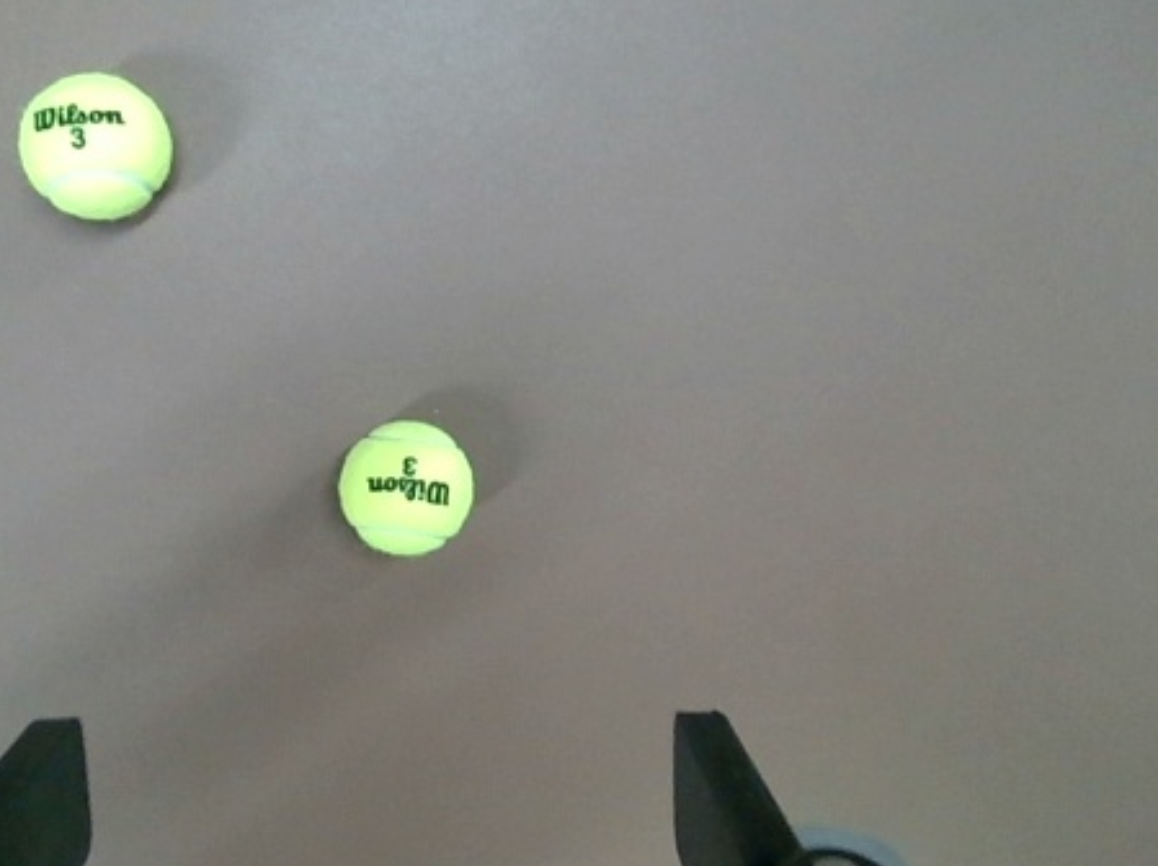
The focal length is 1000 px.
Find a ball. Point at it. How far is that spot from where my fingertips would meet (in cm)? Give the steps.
Where the fingertips would meet: at (381, 733), depth ≈ 16.4 cm
Ball: at (94, 140), depth ≈ 44.8 cm
Ahead = object depth − fingertip depth = 44.8 − 16.4 = 28.4 cm
Right of the fingertips ≈ -14.8 cm
Down from the fingertips ≈ -16.3 cm
Distance = √(ahead² + right² + down²) = √(28.4² + (-14.8)² + (-16.3)²) = 35.9 cm
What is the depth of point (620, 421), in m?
0.557
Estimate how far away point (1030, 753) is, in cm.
61.7
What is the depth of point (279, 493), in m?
0.546
